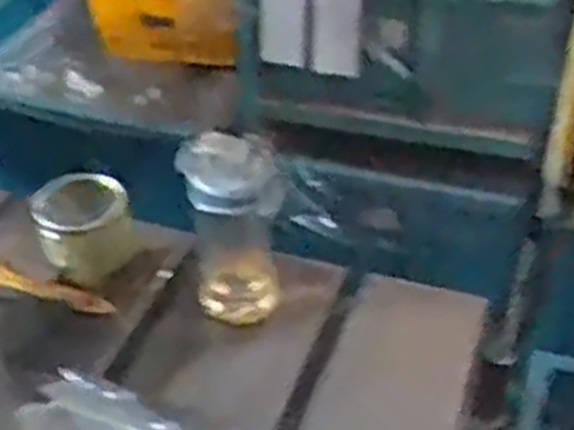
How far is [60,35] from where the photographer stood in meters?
2.167

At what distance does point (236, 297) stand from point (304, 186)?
98.5cm

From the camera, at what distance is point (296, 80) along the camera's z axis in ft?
5.736

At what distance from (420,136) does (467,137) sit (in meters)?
0.111

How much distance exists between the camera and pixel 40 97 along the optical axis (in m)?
2.159

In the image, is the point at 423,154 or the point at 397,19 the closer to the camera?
the point at 397,19

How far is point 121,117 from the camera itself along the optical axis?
2.231 meters

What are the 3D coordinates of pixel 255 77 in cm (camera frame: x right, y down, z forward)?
(-6.4, -27.8, 185.2)

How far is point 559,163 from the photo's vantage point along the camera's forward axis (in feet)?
2.785

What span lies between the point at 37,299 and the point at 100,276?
2.37 inches

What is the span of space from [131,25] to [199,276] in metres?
1.355

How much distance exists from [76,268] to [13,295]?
0.198 feet

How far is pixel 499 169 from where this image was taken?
5.380 feet

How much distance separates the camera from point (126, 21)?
2.072 metres

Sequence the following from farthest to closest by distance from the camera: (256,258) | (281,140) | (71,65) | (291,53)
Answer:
(71,65) → (281,140) → (291,53) → (256,258)

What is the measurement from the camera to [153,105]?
2.168 m

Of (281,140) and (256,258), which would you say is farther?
(281,140)

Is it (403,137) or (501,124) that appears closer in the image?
(501,124)

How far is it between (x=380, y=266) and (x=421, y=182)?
321 millimetres

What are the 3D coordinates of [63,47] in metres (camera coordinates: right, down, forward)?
(-0.536, -0.401, 2.177)

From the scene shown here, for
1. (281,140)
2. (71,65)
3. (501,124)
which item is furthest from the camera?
(71,65)

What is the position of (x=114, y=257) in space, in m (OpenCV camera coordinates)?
(-0.154, 0.038, 0.812)

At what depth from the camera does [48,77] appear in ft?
7.104
